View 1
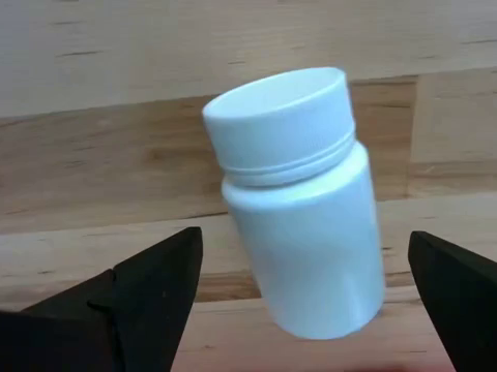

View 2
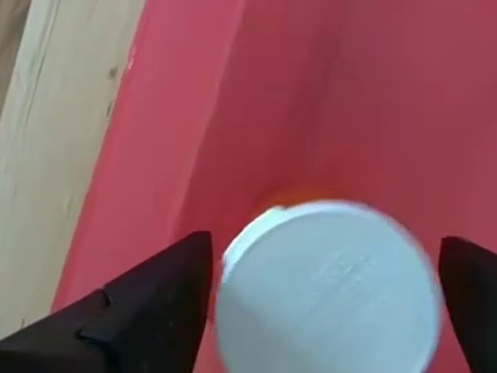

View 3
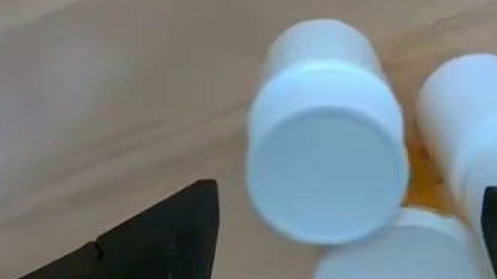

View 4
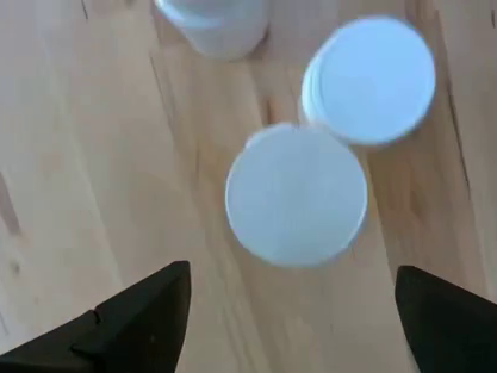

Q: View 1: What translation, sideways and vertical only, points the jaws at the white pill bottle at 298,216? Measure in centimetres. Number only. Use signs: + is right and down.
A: [-0.6, -2.3]
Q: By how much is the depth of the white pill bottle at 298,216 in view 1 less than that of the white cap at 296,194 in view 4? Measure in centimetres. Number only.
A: 4.3
